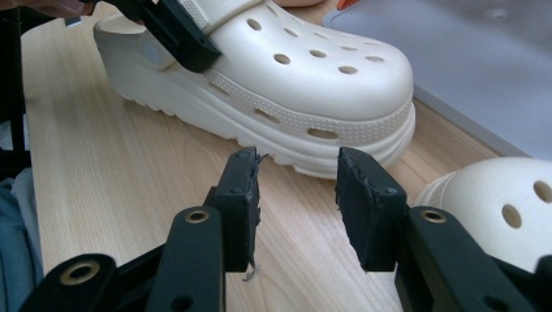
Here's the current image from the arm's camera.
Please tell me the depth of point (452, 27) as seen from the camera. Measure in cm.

roughly 26.9 centimeters

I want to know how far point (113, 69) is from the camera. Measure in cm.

roughly 23.3 centimeters

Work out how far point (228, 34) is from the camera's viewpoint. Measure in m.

roughly 0.164 meters

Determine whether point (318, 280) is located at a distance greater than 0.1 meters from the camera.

yes

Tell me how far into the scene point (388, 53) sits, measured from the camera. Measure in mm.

roughly 173 millimeters

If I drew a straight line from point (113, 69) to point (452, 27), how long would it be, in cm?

roughly 31.0 centimeters

